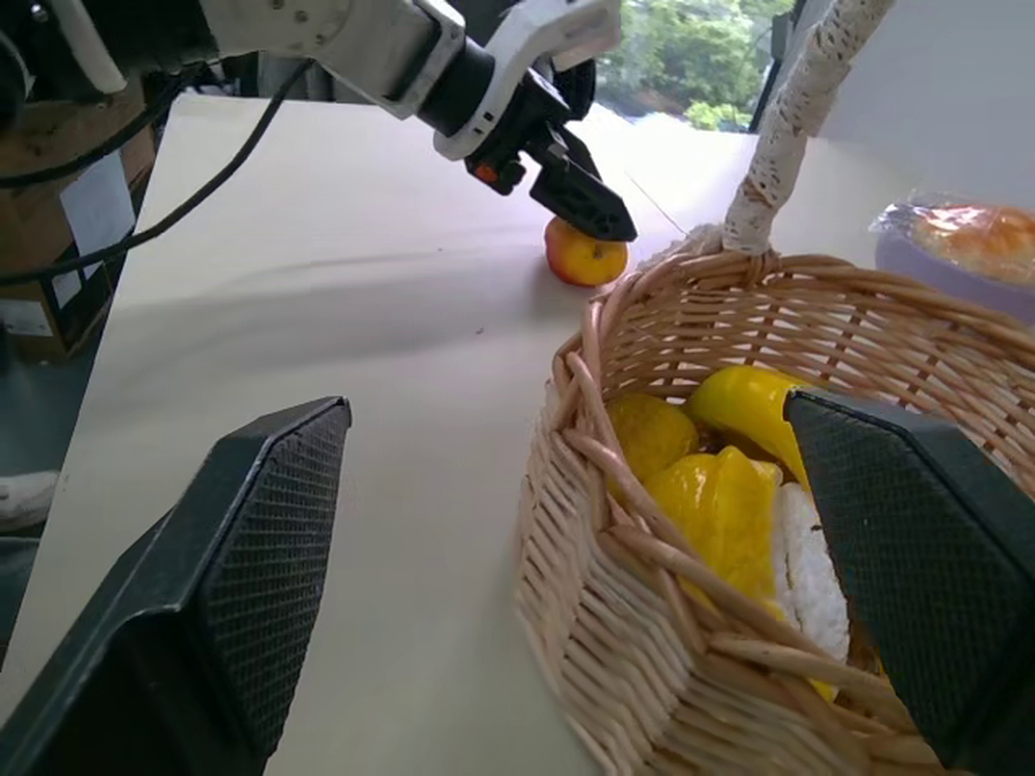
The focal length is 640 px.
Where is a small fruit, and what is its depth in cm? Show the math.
Position in the image: (584, 259)
Edges: (572, 283), (589, 237)
Span in pixels = sqrt((589 - 572)**2 + (283 - 237)**2) = 49 px
Actual span ~ 3.0 cm
Depth = focal length * actual span / span in pixels = 640 * 3.0 / 49 = 39.2 cm
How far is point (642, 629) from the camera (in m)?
0.144
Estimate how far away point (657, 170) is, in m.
0.608
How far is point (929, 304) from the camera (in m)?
0.243
